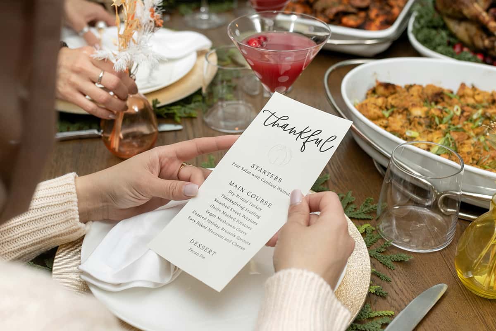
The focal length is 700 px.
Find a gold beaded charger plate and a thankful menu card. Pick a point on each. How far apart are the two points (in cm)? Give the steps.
Gold beaded charger plate: pixel (165, 92), depth ~ 103.6 cm
Thankful menu card: pixel (250, 191), depth ~ 72.8 cm
Difference across the image ~ 18.4 cm
Depth difference = 103.6 - 72.8 = 30.8 cm
Distance = sqrt(difference across the image**2 + depth difference**2) = sqrt(18.4**2 + 30.8**2) = 35.9 cm
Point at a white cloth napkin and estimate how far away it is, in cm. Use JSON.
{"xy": [158, 41], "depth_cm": 111.2}
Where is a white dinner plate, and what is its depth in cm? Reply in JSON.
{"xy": [144, 73], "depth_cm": 106.3}
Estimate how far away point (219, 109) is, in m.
1.030
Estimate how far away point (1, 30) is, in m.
0.532
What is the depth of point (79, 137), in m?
0.978
